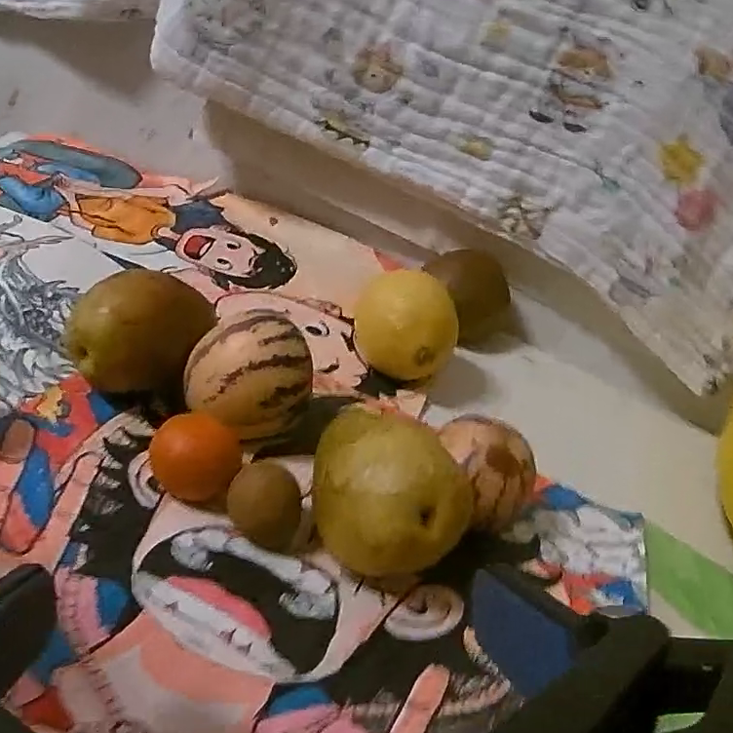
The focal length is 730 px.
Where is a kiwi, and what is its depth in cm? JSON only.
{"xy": [264, 501], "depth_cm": 24.7}
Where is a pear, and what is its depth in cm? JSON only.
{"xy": [389, 492], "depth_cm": 22.7}
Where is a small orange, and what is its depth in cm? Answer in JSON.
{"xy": [195, 456], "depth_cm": 25.7}
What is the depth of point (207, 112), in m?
0.481
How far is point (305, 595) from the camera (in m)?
0.237
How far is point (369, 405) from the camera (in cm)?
35.2
